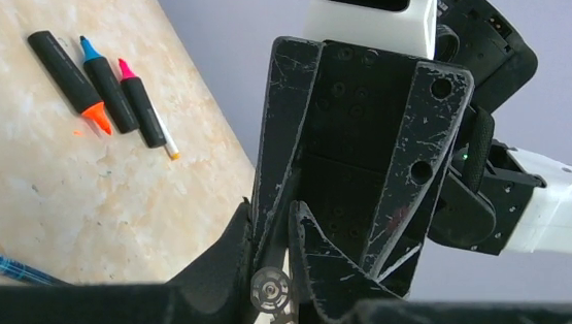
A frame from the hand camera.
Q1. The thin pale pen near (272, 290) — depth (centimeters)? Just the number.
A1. 11.9

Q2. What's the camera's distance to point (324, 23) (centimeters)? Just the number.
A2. 19.0

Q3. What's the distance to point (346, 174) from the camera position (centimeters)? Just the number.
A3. 18.2

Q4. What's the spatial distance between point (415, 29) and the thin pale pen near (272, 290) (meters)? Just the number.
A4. 0.124

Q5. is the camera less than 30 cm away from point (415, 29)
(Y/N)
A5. Y

